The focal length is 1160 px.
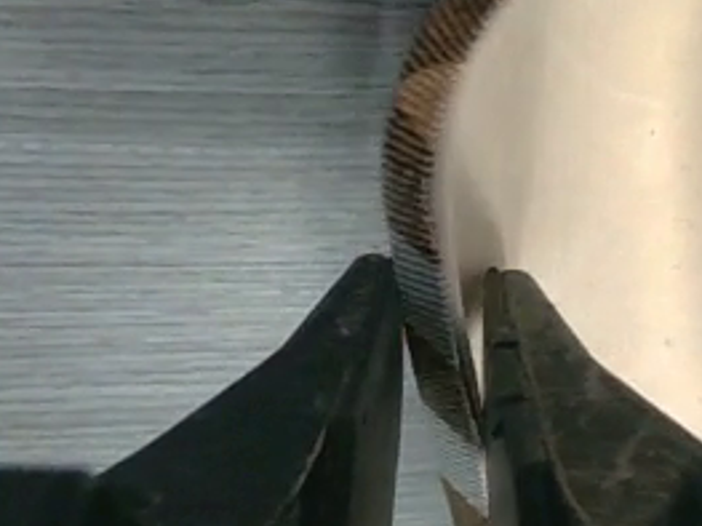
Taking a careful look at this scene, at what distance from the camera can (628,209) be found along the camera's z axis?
15.4cm

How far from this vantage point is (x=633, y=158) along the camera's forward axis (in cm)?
14.9

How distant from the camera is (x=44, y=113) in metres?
0.153

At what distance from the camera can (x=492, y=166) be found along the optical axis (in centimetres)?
13.6

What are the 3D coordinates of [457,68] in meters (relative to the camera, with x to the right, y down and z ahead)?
(0.012, -0.021, 0.125)

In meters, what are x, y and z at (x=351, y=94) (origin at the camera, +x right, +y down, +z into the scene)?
(0.000, -0.023, 0.155)

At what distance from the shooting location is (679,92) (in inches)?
5.70

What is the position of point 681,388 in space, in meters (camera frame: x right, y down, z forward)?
(0.051, 0.019, 0.177)

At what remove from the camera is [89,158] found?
15.9cm

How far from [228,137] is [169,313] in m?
0.036

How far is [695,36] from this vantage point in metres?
0.140

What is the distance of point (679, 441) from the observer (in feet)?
0.281

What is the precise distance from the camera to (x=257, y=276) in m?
0.178
